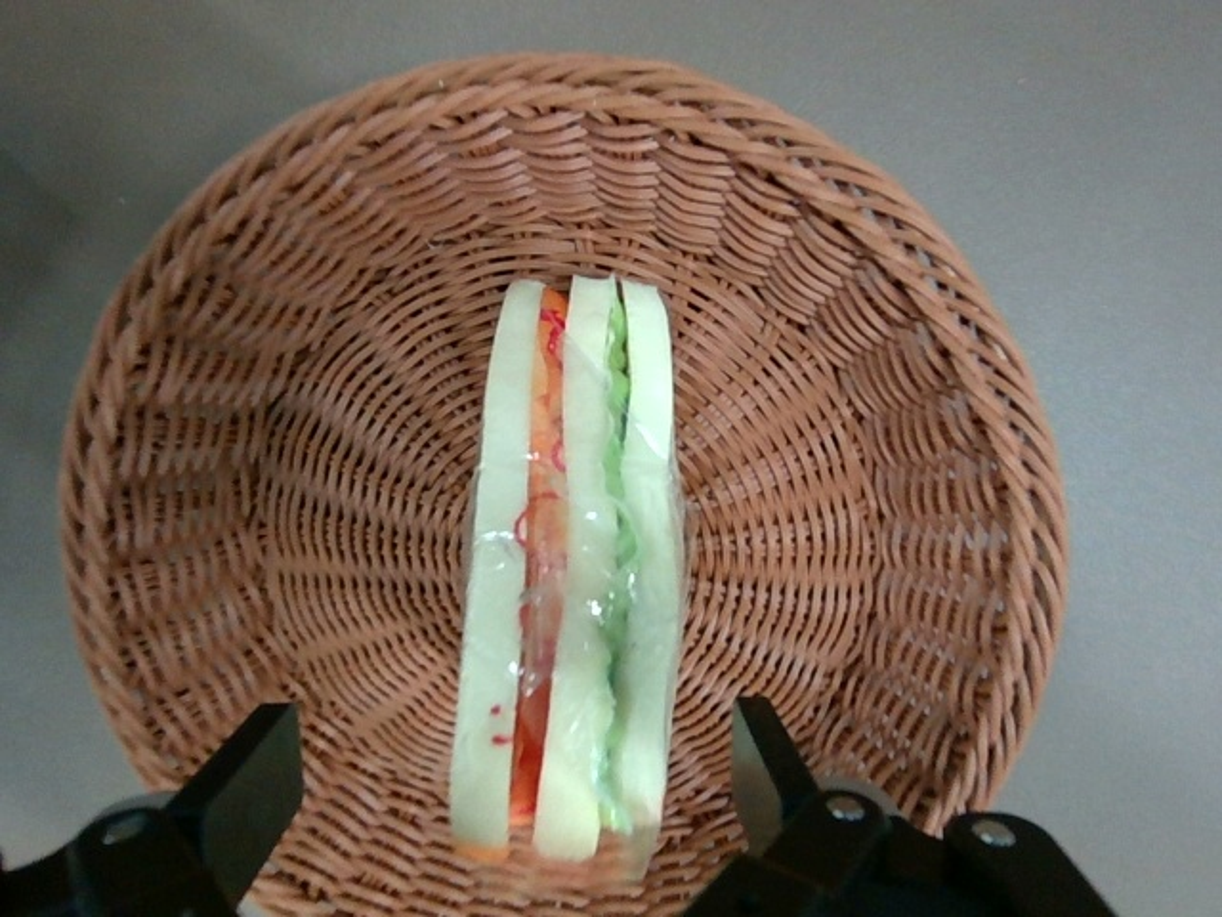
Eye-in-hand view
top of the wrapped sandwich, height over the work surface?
12.7 centimetres
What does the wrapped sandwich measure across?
5.1 centimetres
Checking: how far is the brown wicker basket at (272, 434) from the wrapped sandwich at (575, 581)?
14.5 centimetres
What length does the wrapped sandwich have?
14.7 centimetres
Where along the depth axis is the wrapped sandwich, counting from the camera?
16.9 centimetres
